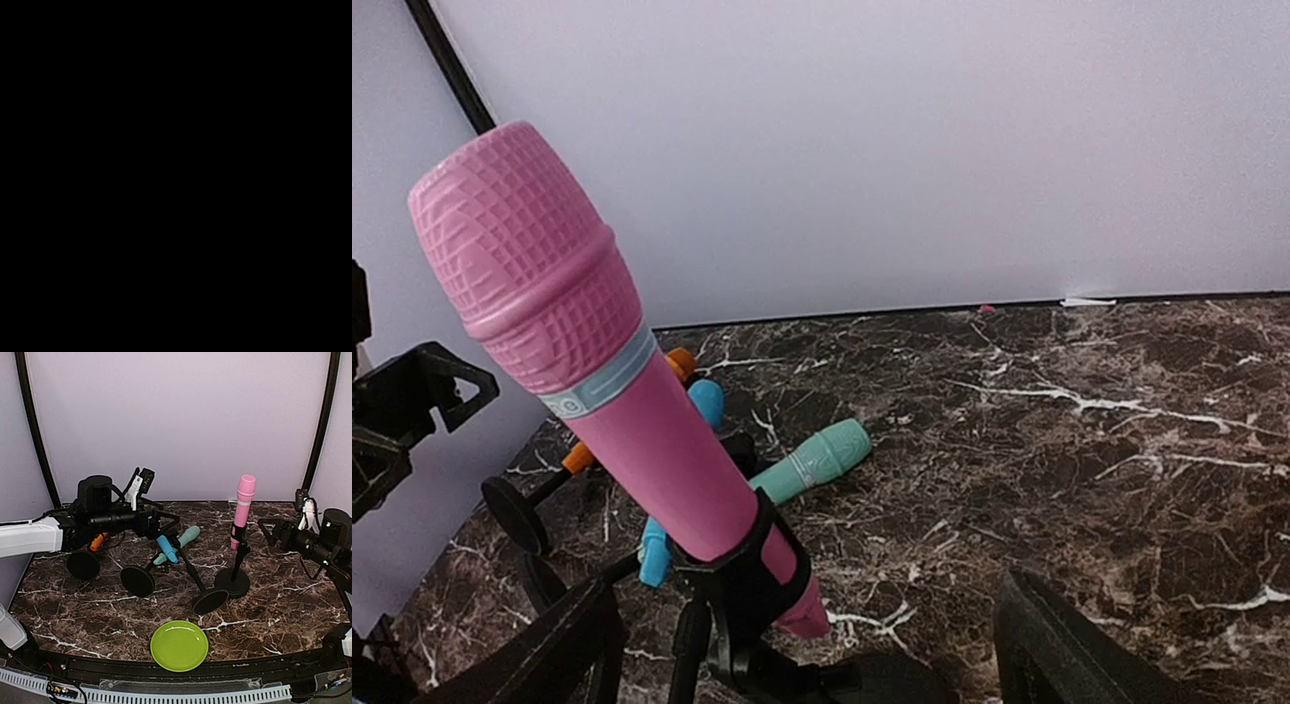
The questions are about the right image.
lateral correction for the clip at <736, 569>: Left by 2.4 centimeters
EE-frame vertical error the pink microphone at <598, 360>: Up by 3.8 centimeters
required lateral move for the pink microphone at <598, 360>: Left
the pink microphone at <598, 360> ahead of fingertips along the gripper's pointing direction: 3.7 centimeters
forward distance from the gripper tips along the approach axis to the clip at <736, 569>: 4.6 centimeters
